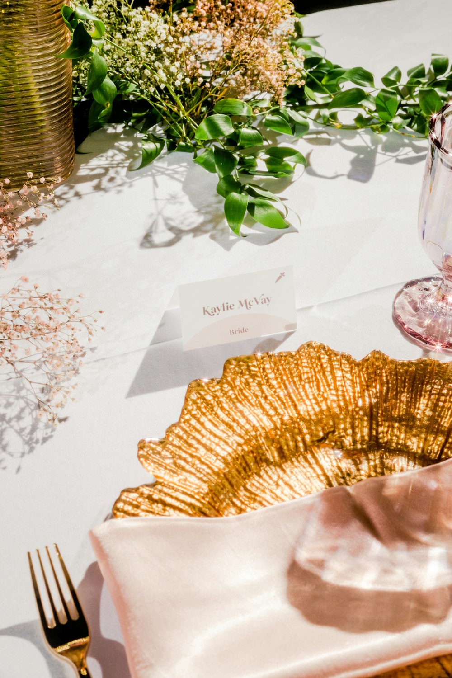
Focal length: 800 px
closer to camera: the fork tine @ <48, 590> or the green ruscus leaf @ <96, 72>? fork tine
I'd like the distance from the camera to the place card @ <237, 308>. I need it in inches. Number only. 24
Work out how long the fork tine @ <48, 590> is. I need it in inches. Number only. 2
